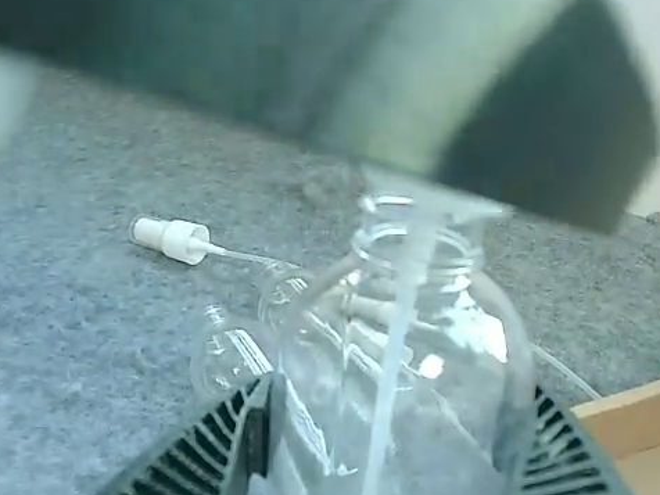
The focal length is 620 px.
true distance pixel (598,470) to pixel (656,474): 0.200 m
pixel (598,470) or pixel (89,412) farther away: pixel (89,412)
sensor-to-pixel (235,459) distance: 0.097 m
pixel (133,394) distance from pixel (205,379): 0.032 m
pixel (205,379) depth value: 0.285 m
